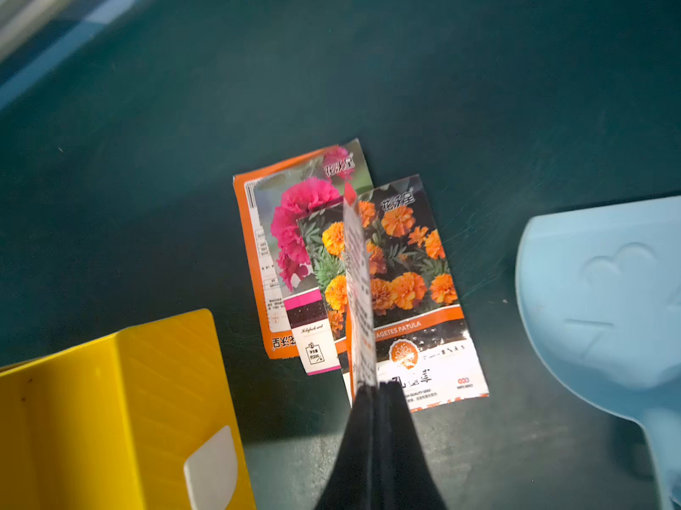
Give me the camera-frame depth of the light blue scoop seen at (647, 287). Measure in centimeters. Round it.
18 cm
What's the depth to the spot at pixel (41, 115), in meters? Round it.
0.40 m
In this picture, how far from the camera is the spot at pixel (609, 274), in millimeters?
191 mm
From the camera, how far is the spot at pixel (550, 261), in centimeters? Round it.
20 cm
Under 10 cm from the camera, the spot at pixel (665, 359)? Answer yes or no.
no
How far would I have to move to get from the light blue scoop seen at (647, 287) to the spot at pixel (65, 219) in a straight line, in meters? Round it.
0.60 m
